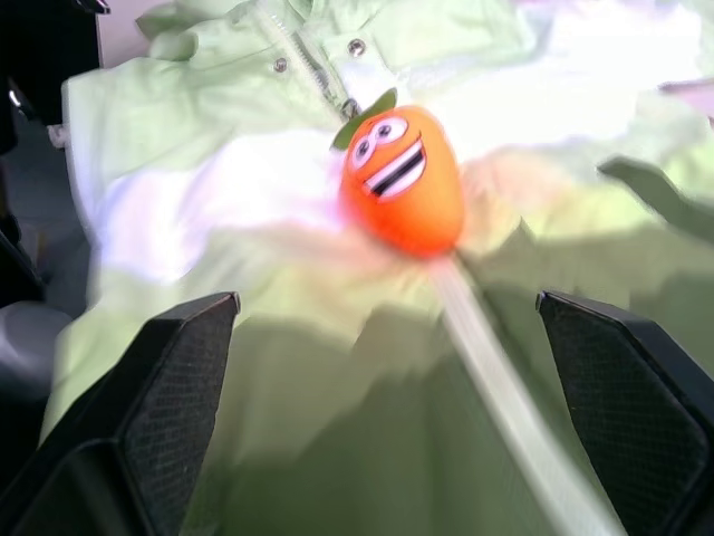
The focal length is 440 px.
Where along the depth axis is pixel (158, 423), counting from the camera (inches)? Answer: 2.6 in
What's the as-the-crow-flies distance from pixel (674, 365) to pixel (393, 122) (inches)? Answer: 6.2 in
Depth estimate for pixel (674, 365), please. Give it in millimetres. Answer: 67 mm
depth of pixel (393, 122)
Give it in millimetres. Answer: 199 mm
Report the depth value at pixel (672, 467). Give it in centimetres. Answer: 6.3 cm
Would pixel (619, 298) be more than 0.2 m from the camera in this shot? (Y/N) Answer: N
